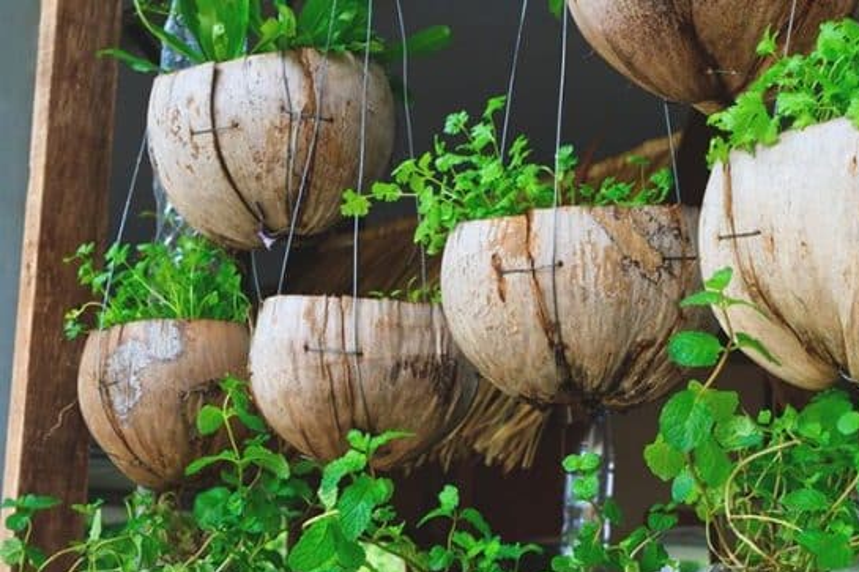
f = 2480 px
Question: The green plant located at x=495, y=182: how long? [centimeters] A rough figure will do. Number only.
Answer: 19

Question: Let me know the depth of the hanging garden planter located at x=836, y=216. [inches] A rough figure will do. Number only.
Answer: 49

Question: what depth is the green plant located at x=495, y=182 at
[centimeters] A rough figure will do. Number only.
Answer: 144

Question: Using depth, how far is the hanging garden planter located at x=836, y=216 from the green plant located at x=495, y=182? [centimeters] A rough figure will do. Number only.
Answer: 27

